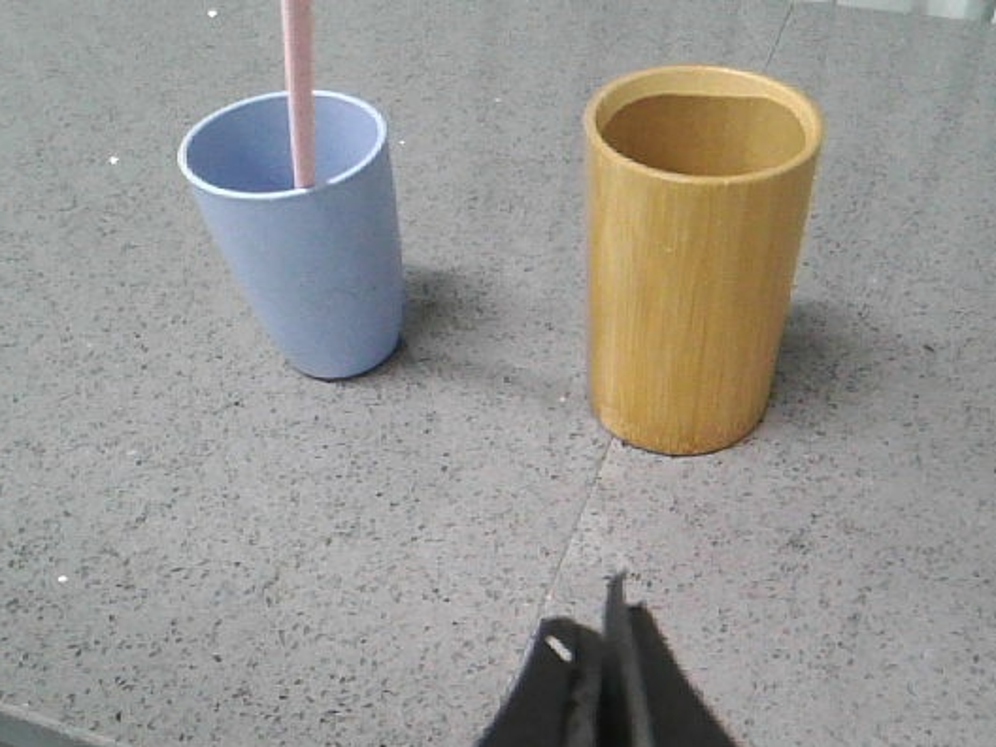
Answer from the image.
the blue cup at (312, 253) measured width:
7.1 cm
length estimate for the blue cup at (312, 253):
11.8 cm
